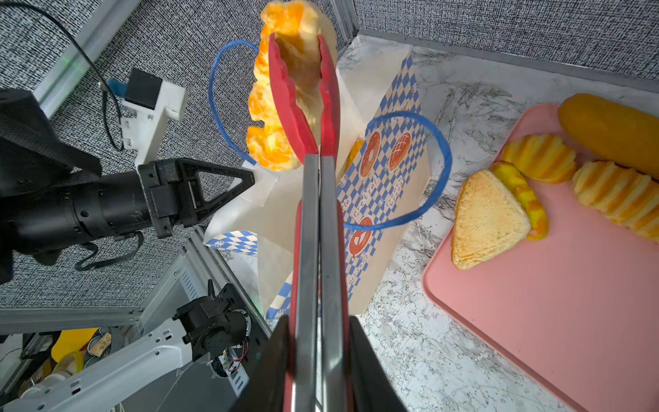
Query: Which is nearer to us in this shot, the spot at (180, 373) or the pink tray at (534, 303)? Use a full sentence.
Result: The nearer to the camera, of the spot at (180, 373) and the pink tray at (534, 303), is the pink tray at (534, 303).
Query: Tell me the distance from the viewpoint to the triangular sandwich at (488, 220). Use a full sentence.
Result: The distance from the camera to the triangular sandwich at (488, 220) is 34.6 centimeters.
Query: How much is the distance from the pink tray at (534, 303) to the triangular sandwich at (488, 220)? Use a full sentence.
Result: As the crow flies, the pink tray at (534, 303) to the triangular sandwich at (488, 220) is 12.3 centimeters.
Query: Which of the spot at (529, 162) and the spot at (72, 342) is the camera farther from? Use a full sentence.
Result: Between the spot at (529, 162) and the spot at (72, 342), the one lying at greater depth is the spot at (72, 342).
Query: How far into the scene is the spot at (408, 381), counting from the camera? Use a full sentence.
Result: The spot at (408, 381) has a depth from the camera of 36.3 centimeters.
